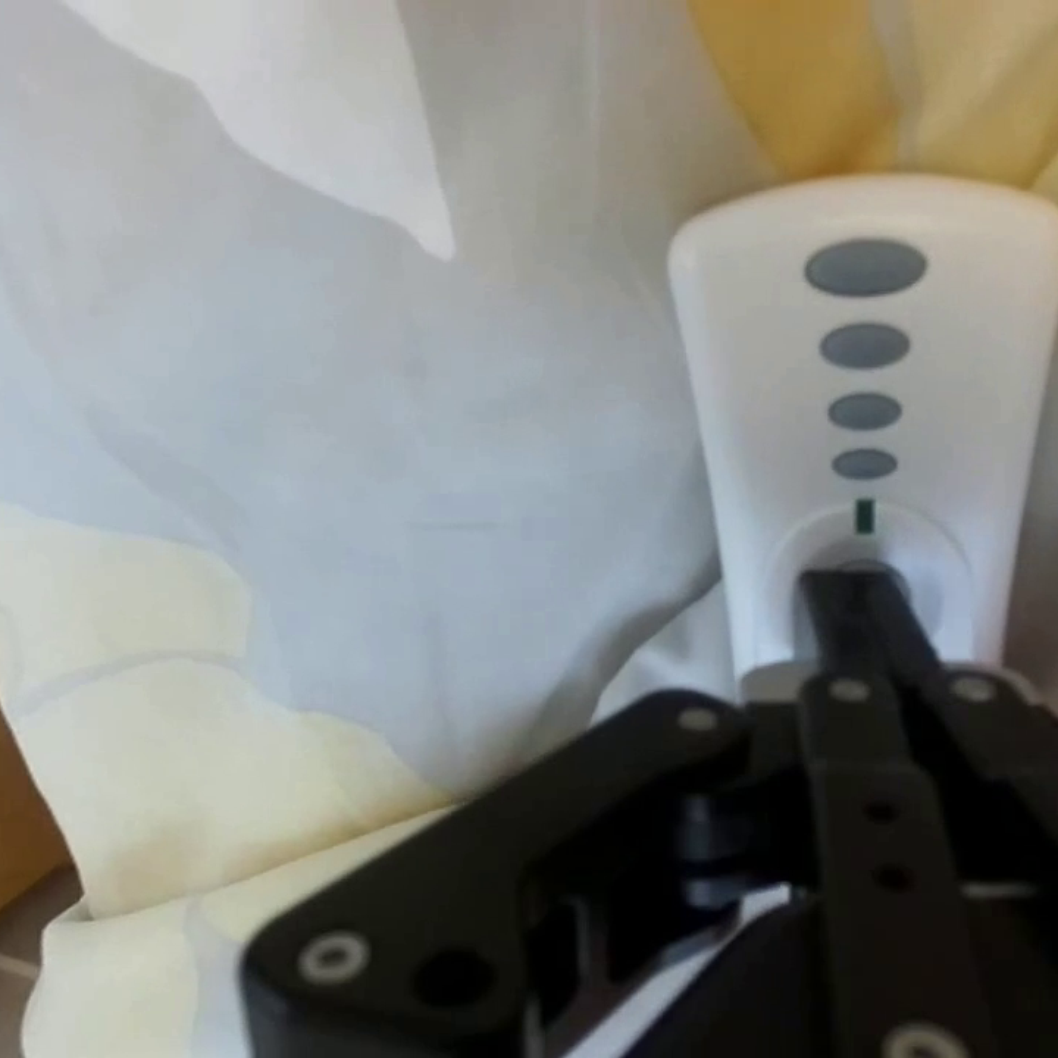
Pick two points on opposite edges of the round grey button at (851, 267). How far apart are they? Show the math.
Physical size ≈ 1.6 cm
Edge pixels: (805, 267), (926, 267)
Size in pixels = 926 - 805 = 121 px
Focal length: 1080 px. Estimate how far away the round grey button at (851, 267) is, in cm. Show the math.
Distance = focal length * physical size / size in pixels = 1080 * 1.6 / 121 = 14.3 cm
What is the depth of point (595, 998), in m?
0.107
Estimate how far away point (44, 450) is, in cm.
23.1
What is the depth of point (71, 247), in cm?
20.5
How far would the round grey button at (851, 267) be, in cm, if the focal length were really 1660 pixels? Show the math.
Distance = focal length * physical size / size in pixels = 1660 * 1.6 / 121 = 22.0 cm
